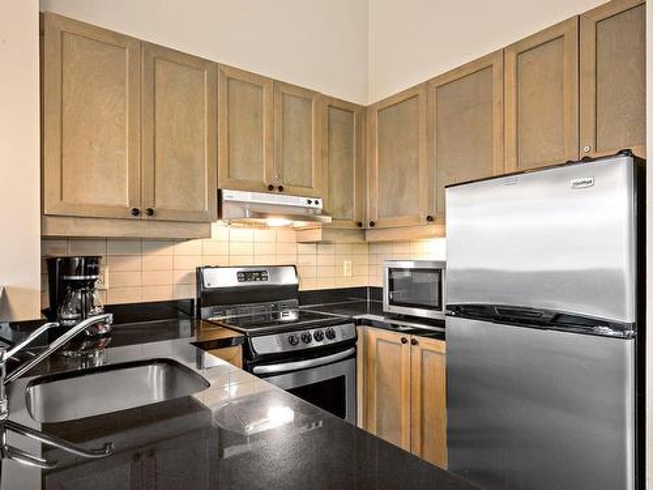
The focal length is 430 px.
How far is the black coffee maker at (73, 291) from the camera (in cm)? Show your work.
Edge pixels: (89, 255), (89, 336)
Actual span ≈ 35.2 cm
Span in the image = 336 - 255 = 81 px
Depth = focal length * actual span / span in the image = 430 * 35.2 / 81 = 186.9 cm
